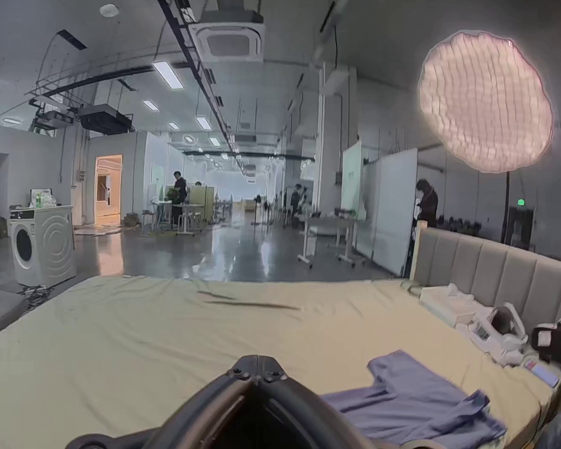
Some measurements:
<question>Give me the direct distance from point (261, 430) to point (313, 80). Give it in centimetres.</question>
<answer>~783 cm</answer>
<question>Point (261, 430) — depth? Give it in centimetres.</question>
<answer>Around 7 cm.</answer>
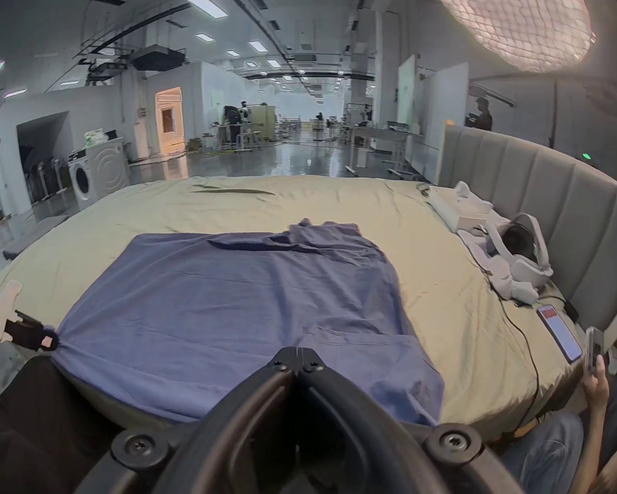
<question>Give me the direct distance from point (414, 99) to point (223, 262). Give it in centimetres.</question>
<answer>~419 cm</answer>
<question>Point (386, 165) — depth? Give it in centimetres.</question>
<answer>Around 415 cm.</answer>
